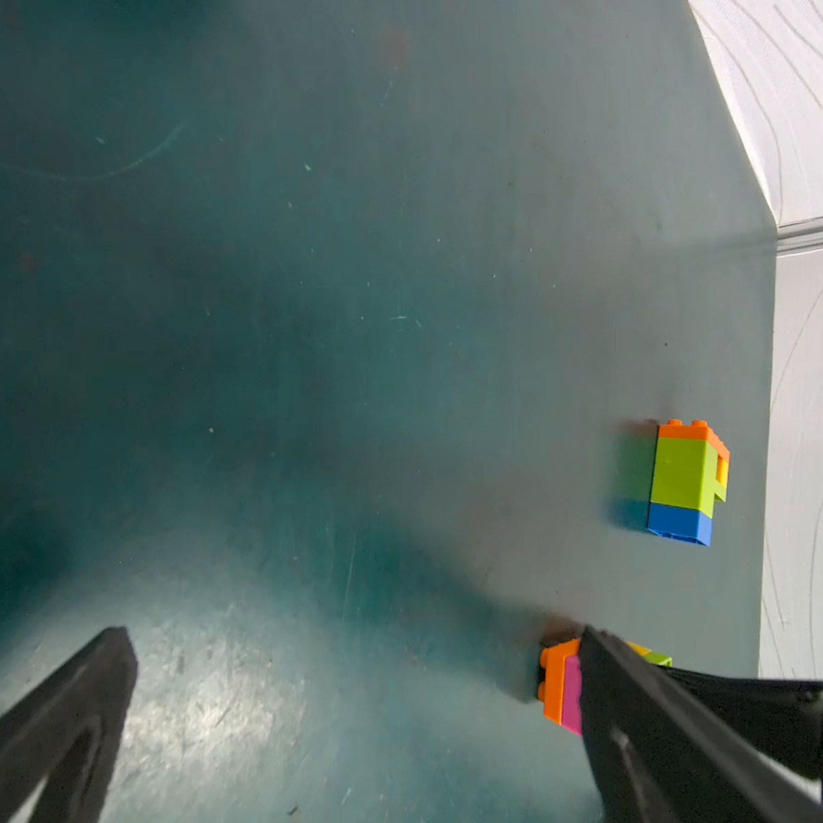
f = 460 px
Q: how far are the fingertips from the lime-and-blue build at (689, 484)?
1) 116 mm
2) 537 mm
3) 194 mm
4) 323 mm
-> 4) 323 mm
